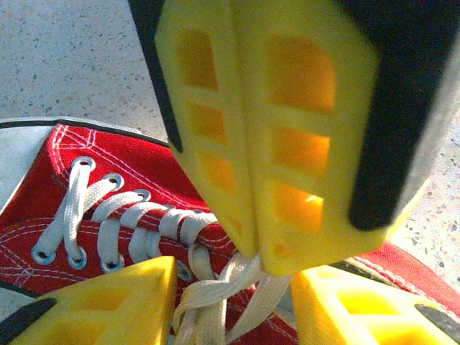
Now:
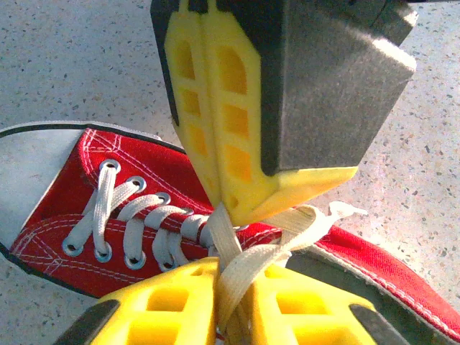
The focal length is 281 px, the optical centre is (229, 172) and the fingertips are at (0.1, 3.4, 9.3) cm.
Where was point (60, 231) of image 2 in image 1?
[28, 237]
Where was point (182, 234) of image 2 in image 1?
[161, 233]
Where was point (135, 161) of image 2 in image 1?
[112, 157]
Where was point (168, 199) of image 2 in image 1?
[147, 196]
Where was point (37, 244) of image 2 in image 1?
[3, 254]
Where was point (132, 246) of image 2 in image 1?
[108, 250]
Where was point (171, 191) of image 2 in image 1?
[152, 187]
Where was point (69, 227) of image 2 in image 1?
[38, 232]
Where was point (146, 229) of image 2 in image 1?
[123, 229]
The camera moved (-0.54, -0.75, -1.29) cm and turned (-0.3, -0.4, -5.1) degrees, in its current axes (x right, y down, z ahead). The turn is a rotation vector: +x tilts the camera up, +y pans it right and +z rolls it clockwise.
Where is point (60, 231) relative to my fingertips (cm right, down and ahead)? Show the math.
In image 1: (28, 237)
Lens distortion: small
With the camera's turn undone = (28, 237) rotated by (0.3, 0.4, 5.1) degrees = (26, 217)
Disparity in x = 26 − 60 = -34 px
Pixels from centre = 26 − 229 = -203 px
Depth = (focal length × move right − pixels from centre × move ahead) ÷ disparity = (281 × (-0.54) − (-203) × (-1.29)) ÷ (-34) = (-151.74 − 261.87) ÷ (-34) = -413.61 ÷ (-34) = 12.2 cm
Right of the camera ≈ -7.5 cm
Down from the camera ≈ 2.6 cm
Offset = (right, down, depth) − fingertips = (-7.5, 2.6, 12.2) − (0.1, 3.4, 9.3) = (-7.6, -0.8, 2.9) cm
Between the fingers? no
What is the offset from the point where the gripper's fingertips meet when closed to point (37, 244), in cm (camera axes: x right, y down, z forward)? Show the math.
In image 1: (3, 254)
Lens distortion: small
With the camera's turn undone = (3, 254) rotated by (0.3, 0.4, 5.1) degrees = (0, 232)
Disparity in x = 0 − 37 = -37 px
Pixels from centre = 0 − 229 = -229 px
Depth = (focal length × move right − pixels from centre × move ahead) ÷ disparity = (281 × (-0.54) − (-229) × (-1.29)) ÷ (-37) = (-151.74 − 295.41) ÷ (-37) = -447.15 ÷ (-37) = 12.1 cm
Right of the camera ≈ -8.4 cm
Down from the camera ≈ 3.2 cm
Offset = (right, down, depth) − fingertips = (-8.4, 3.2, 12.1) − (0.1, 3.4, 9.3) = (-8.5, -0.2, 2.8) cm
Between the fingers? no
